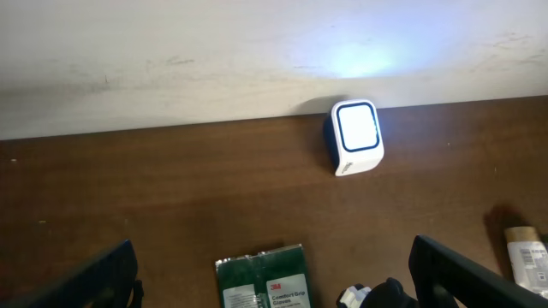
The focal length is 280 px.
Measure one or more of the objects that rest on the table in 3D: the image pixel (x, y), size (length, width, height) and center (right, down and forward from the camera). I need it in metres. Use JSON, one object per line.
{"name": "black and white object", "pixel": [352, 132], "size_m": [0.116, 0.092, 0.089], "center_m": [0.144, -0.025, 0.523]}

